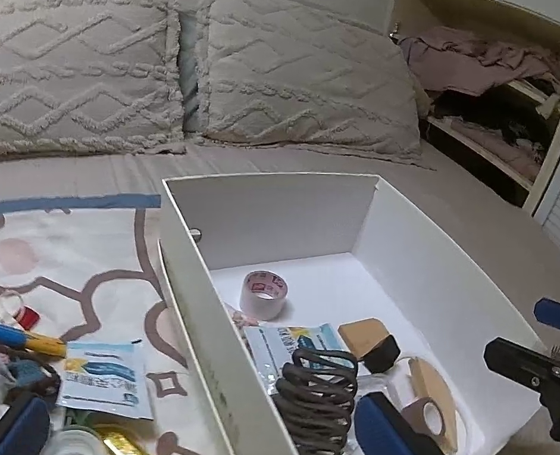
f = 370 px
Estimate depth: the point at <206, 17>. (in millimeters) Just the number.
674

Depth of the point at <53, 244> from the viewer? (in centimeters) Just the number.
33.1

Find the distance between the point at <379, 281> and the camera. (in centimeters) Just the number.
44.7

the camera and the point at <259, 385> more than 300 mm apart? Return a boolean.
False

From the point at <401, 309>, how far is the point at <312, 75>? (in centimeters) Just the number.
59.2

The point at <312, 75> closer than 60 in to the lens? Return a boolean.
True

